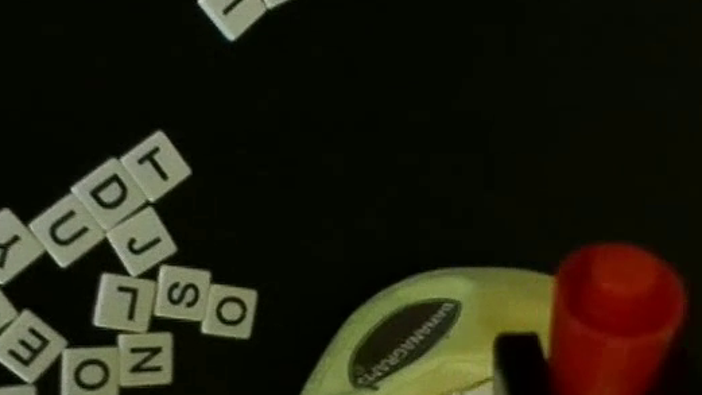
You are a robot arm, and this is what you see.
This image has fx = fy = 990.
Q: camera to the marker located at x=616, y=325 longer than camera to the surface at x=697, y=196? Write 1 for yes and 0 for no.
A: 0
Q: Need the closer of the surface at x=315, y=210 and the surface at x=640, y=155 to the camera.
A: The surface at x=315, y=210.
Q: How far into the scene is the surface at x=90, y=363, counting from the camera? Answer in m.
A: 0.345 m.
Q: Please estimate how far the marker located at x=616, y=325 lies from the surface at x=222, y=107. Answer in m.
A: 0.242 m.
Q: Can you estimate how far the surface at x=640, y=155 is from the surface at x=19, y=22? Answer in m.
A: 0.273 m.
